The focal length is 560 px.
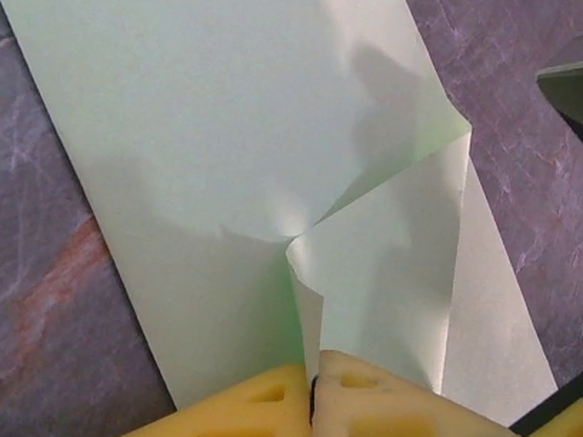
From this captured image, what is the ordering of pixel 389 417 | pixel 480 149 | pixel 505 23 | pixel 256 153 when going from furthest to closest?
pixel 505 23 → pixel 480 149 → pixel 256 153 → pixel 389 417

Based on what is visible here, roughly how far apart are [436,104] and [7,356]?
0.112 metres

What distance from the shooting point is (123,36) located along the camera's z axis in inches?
3.67

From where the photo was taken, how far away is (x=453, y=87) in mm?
151

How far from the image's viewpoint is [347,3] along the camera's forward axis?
129 millimetres

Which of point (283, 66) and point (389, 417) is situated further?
point (283, 66)

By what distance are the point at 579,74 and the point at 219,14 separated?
6.6cm

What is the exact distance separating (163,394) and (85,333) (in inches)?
0.62

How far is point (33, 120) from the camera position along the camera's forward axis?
83 mm

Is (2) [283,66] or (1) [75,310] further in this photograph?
(2) [283,66]

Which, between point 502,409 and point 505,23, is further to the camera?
point 505,23

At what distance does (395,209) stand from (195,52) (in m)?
0.055

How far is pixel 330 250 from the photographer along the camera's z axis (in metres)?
0.112

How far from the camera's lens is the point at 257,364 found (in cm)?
10.0

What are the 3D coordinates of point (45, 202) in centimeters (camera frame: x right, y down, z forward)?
(-3.5, -0.2, 8.2)

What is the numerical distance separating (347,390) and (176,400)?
2.8 centimetres

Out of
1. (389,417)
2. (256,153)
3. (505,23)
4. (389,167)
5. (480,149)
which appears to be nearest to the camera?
(389,417)

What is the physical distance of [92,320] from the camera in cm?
8.4

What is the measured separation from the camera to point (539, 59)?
18.5 centimetres

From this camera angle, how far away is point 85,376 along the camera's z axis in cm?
8.2

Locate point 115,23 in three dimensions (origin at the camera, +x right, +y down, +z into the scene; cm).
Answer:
(-2.9, -3.3, 9.3)

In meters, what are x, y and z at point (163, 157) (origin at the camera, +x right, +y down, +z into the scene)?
(-0.021, -0.010, 0.094)

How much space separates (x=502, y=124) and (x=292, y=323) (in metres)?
0.097
